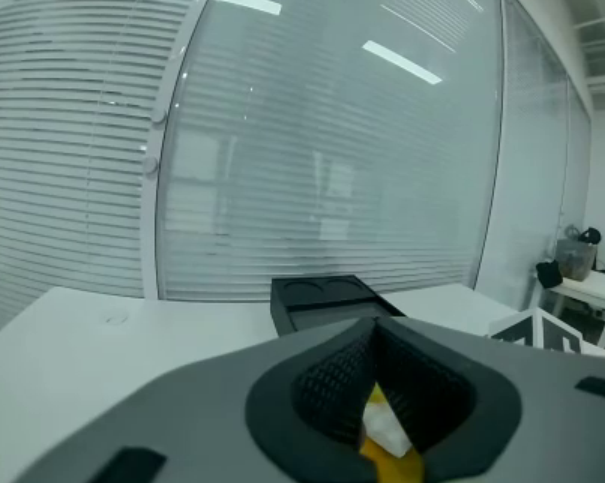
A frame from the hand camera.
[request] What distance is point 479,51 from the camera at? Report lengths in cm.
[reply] 51.2 cm
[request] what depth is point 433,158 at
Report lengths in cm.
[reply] 57.3 cm
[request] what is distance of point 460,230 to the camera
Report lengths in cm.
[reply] 66.6 cm
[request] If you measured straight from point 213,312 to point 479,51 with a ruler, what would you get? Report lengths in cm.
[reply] 121.6 cm
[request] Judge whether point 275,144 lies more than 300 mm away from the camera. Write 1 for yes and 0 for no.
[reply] 1
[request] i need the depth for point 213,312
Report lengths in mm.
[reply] 472 mm
